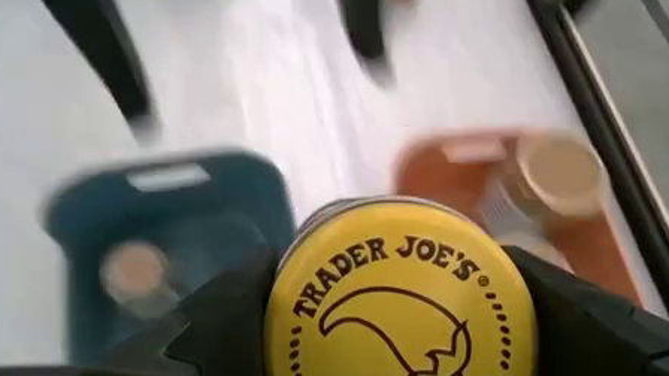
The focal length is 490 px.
<question>quick q: pixel x=490, y=149 under 200 millimeters from the cam?</question>
<answer>no</answer>
<question>Please report the distance between the lens and pixel x=321, y=49.</question>
<answer>Looks like 466 millimeters.</answer>
<question>is pixel x=326, y=254 nearer to camera compared to pixel x=512, y=212</question>
<answer>yes</answer>
<question>Could you estimate how far pixel x=279, y=323 is from the camera?</question>
<answer>Somewhere near 83 millimeters.</answer>
<question>Pixel x=457, y=270 — depth?</question>
<answer>It's about 84 millimeters away.</answer>
<question>If you measured straight from pixel x=326, y=254 to pixel x=490, y=149 with a ruler, what would you get?</question>
<answer>Around 307 millimeters, point to point.</answer>
